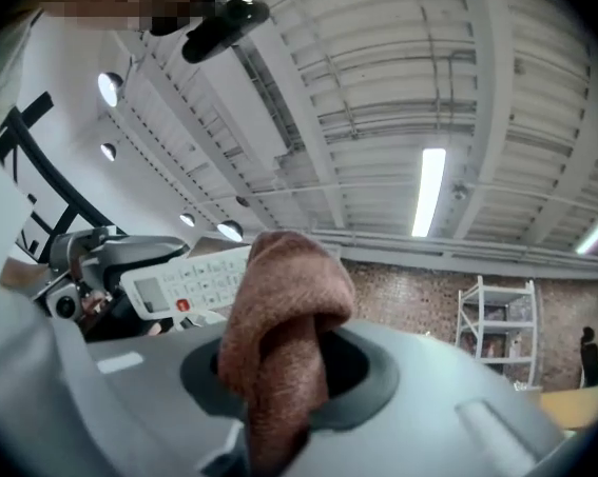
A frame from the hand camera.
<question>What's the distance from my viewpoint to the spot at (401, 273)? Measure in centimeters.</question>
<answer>Around 235.7 cm.</answer>
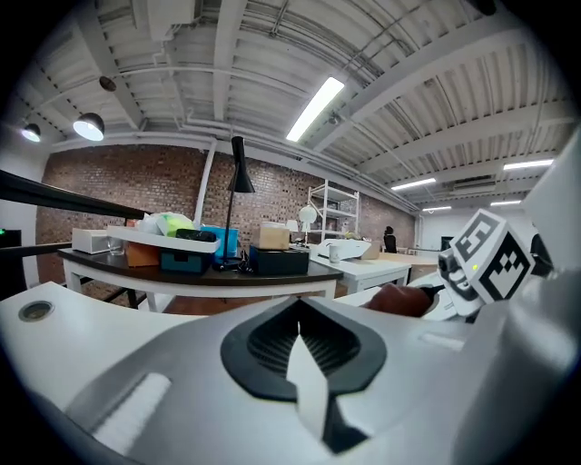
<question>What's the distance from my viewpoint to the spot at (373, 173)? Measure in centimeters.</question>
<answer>Around 346.8 cm.</answer>
